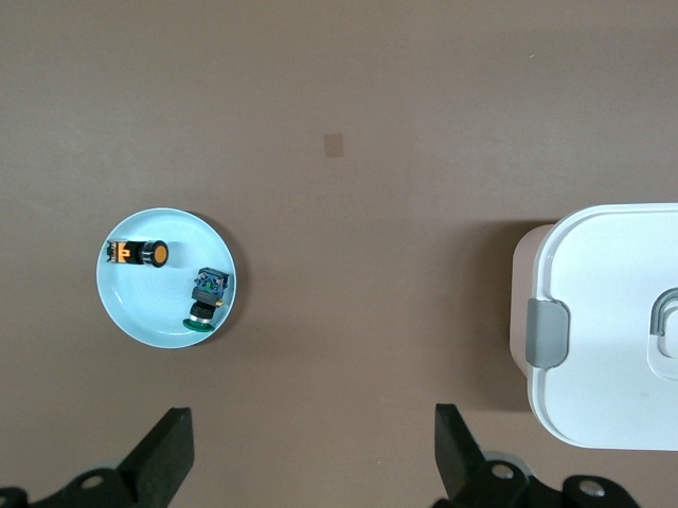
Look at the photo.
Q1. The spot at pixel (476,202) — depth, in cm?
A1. Its depth is about 52.1 cm.

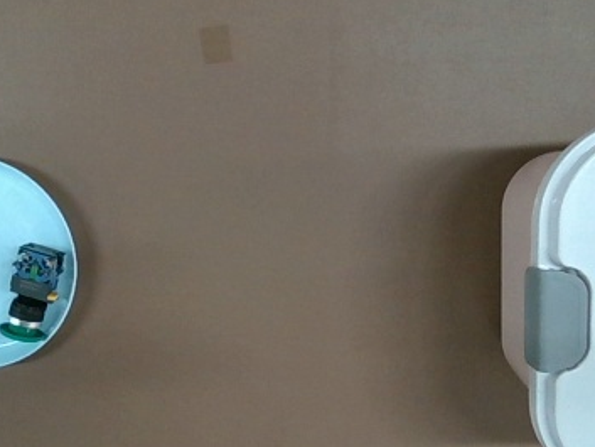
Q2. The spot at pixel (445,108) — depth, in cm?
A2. Its depth is about 55.1 cm.

